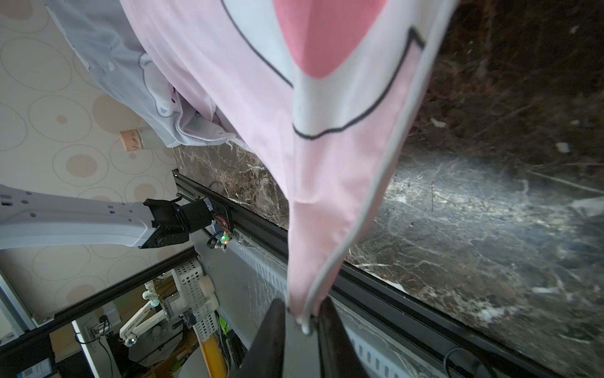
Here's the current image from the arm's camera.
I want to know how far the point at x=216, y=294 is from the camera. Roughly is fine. 73 cm from the camera.
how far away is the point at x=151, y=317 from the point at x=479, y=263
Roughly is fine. They're about 132 cm apart.
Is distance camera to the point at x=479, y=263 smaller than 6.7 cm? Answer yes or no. no
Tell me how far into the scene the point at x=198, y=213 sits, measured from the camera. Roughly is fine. Its depth is about 47 cm.
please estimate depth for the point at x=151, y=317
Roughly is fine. Maybe 102 cm.
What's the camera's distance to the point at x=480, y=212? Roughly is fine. The point at x=480, y=212 sits about 14 cm away.
